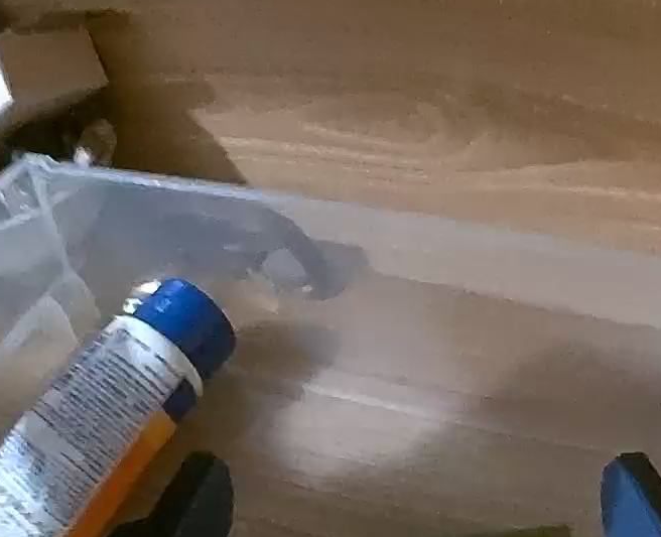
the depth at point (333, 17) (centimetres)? Roughly 24.4 centimetres
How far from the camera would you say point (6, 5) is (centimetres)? Roughly 28.2 centimetres
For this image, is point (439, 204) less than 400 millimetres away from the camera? Yes
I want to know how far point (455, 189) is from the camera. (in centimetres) Roughly 27.5 centimetres
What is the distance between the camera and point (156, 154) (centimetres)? Roughly 31.2 centimetres
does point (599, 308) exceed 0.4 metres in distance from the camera No
